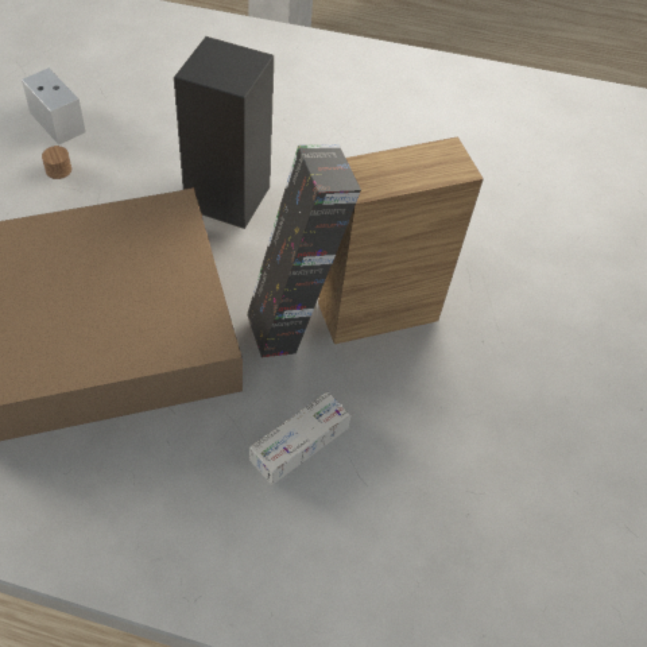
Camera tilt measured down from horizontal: 54 deg
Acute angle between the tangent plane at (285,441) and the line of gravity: 90 deg
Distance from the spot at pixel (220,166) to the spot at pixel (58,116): 0.204 m
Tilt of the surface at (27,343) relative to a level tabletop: 0 deg
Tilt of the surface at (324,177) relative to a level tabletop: 11 deg
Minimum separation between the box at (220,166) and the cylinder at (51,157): 0.127 m
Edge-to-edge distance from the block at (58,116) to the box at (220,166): 0.144 m
